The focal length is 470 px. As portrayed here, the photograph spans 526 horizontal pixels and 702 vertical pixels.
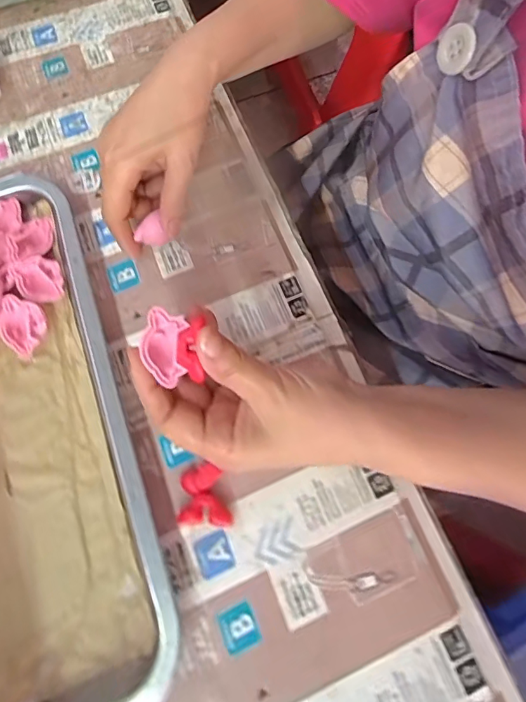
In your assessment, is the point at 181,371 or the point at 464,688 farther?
the point at 464,688

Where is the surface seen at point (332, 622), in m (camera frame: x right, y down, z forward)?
(0.034, 0.133, 0.322)

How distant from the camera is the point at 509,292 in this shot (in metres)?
0.25

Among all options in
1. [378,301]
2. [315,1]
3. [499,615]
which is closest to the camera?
[315,1]

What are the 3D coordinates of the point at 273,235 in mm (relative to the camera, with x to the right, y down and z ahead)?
(7, -91, 333)

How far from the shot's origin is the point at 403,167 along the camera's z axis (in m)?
0.27

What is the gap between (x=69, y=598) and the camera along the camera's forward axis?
304mm

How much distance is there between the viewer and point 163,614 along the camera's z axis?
0.945 ft

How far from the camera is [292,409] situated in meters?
0.26

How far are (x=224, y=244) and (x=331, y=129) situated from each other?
0.23 meters

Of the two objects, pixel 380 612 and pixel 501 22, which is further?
pixel 380 612

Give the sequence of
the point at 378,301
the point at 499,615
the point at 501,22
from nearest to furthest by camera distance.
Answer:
the point at 501,22 → the point at 378,301 → the point at 499,615

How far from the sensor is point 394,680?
322mm

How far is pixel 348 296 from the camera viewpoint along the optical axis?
427mm

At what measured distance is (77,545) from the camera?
0.31 metres

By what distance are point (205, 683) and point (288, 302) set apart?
208 millimetres

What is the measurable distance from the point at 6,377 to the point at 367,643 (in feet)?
0.84

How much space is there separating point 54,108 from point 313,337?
26.8 cm

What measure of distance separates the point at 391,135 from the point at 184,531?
0.27 meters

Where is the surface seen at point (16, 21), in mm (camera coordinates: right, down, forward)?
(-213, -283, 316)

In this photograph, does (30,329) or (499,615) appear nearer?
(30,329)

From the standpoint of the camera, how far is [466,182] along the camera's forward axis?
9.66 inches

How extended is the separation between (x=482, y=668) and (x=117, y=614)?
201 millimetres
